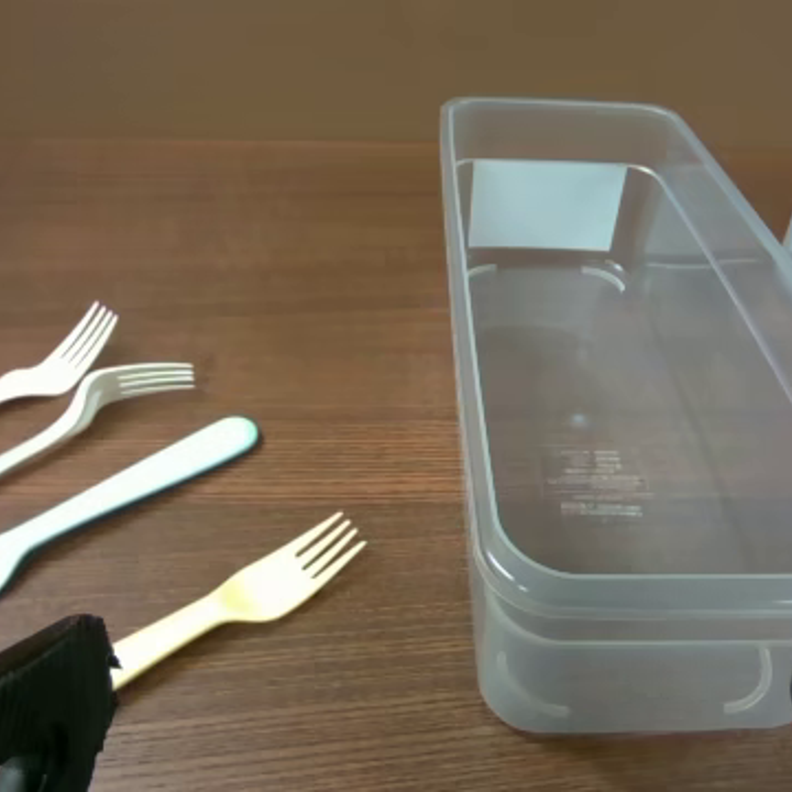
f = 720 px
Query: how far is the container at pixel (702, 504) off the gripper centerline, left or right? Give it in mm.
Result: Taken left-right from the claw, the container at pixel (702, 504) is located 107 millimeters to the right.
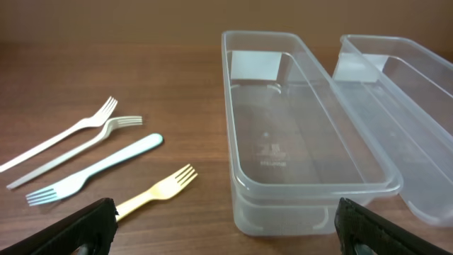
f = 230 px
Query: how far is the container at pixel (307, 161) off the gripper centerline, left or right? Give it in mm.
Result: Taken left-right from the claw, the container at pixel (307, 161) is located 109 millimeters to the right.
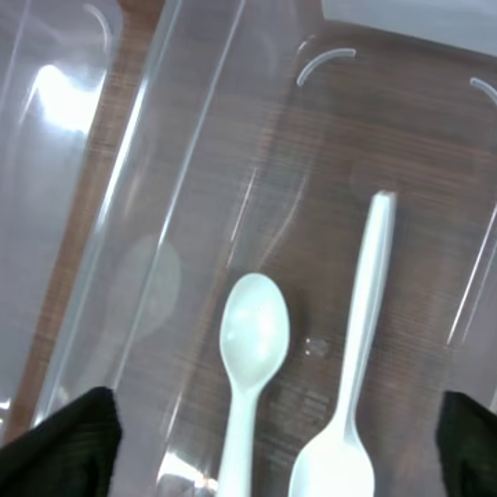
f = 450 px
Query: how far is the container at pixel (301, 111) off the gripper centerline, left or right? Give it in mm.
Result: Taken left-right from the claw, the container at pixel (301, 111) is located 11 millimeters to the right.
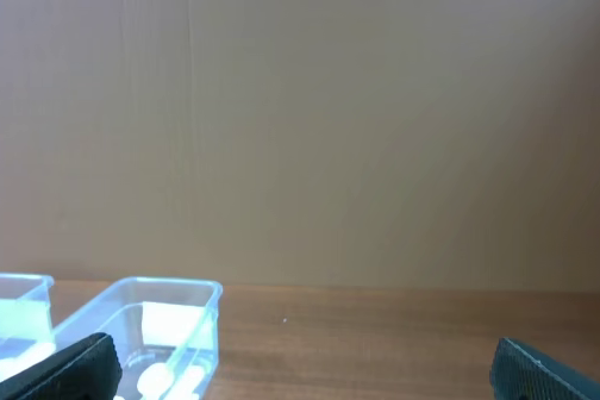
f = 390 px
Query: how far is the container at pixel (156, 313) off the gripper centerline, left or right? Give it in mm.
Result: Taken left-right from the claw, the container at pixel (156, 313) is located 183 millimeters to the left.
